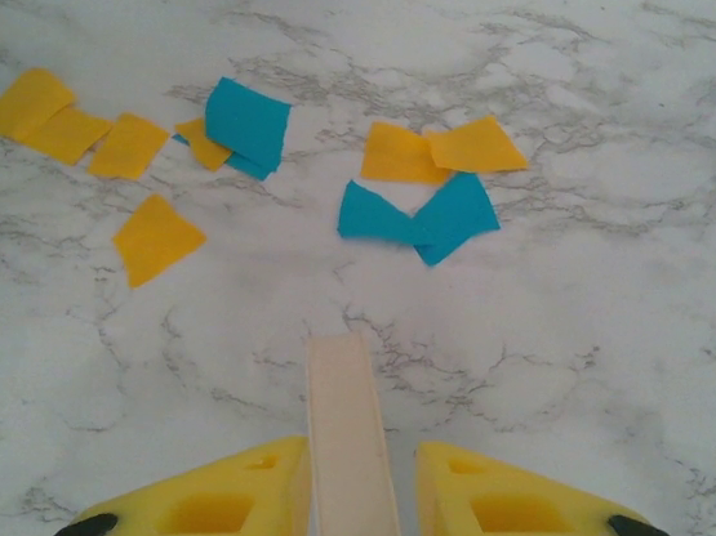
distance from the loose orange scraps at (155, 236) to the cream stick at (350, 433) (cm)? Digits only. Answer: 25.9
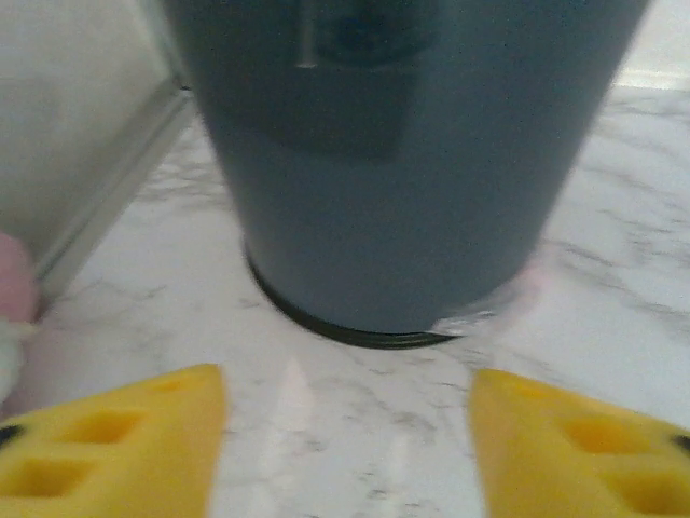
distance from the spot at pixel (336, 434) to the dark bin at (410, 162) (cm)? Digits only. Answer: 16.8
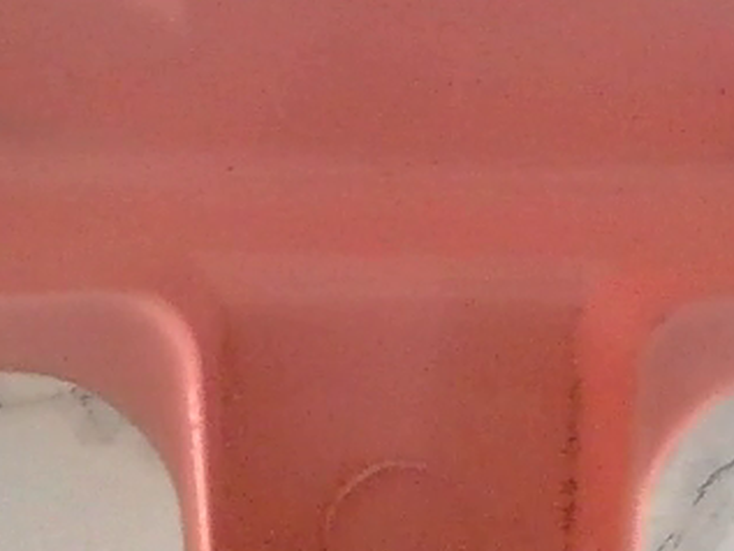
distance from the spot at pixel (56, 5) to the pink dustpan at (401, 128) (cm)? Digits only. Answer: 3.2
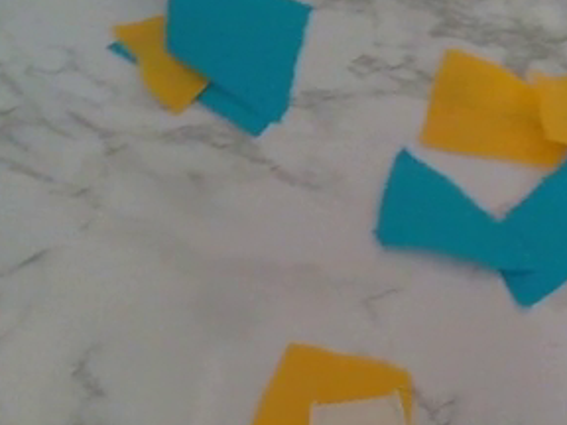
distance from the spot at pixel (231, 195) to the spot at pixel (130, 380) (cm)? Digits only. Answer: 7.9
